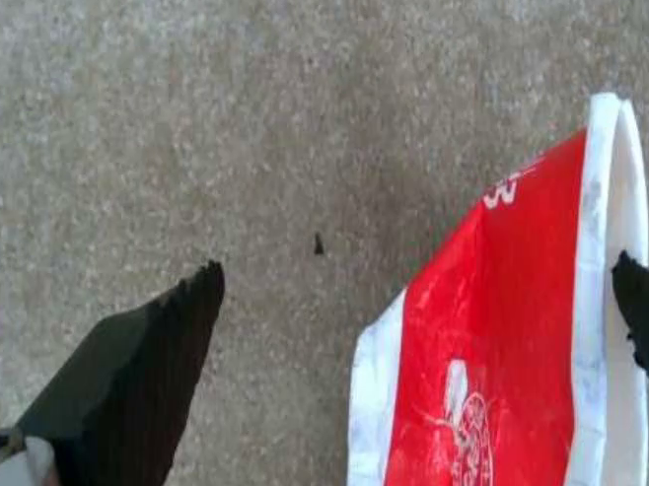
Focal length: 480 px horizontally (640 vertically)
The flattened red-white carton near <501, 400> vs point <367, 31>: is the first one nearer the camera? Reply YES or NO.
YES
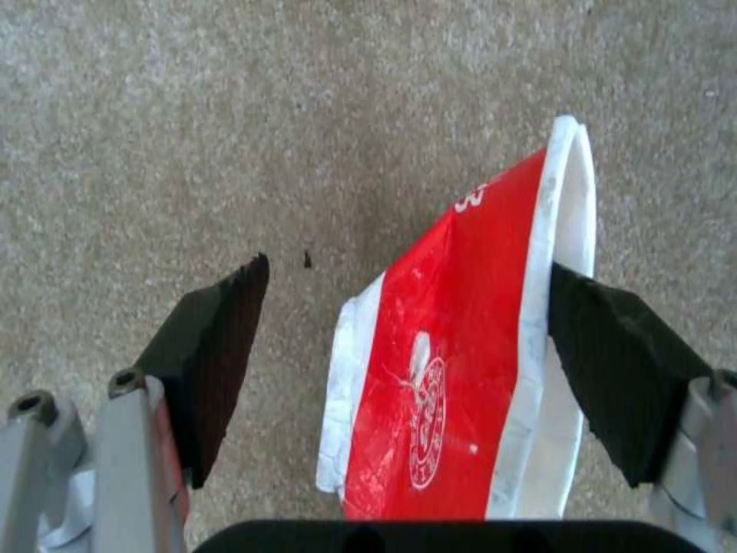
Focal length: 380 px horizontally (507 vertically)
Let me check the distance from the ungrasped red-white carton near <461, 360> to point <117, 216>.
Straight line: 16.7 cm.
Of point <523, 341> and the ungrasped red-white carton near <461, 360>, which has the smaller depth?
Point <523, 341> is nearer.
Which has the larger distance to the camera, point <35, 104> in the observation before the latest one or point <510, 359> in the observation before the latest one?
My answer is point <35, 104> in the observation before the latest one.
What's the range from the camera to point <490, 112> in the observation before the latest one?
Approximately 19.8 cm.
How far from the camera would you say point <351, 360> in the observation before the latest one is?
Close to 19.7 cm.
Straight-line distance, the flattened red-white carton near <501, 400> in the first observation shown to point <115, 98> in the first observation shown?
Approximately 17.2 cm.
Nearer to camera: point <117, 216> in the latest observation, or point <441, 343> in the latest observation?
Point <441, 343> in the latest observation is nearer.
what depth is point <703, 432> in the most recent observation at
About 7.1 cm.
